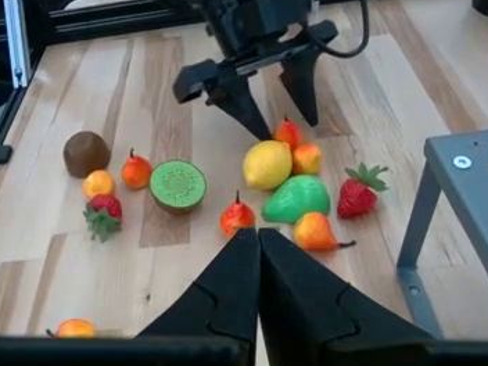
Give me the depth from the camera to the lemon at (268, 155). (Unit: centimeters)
41.0 cm
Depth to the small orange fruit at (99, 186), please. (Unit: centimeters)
43.0 cm
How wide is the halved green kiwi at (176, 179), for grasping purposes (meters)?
0.050 m
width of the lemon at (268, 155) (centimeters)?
4.4 cm
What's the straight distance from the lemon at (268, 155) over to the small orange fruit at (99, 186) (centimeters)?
16.3 cm
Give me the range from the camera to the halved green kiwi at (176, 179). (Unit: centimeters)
41.0 cm
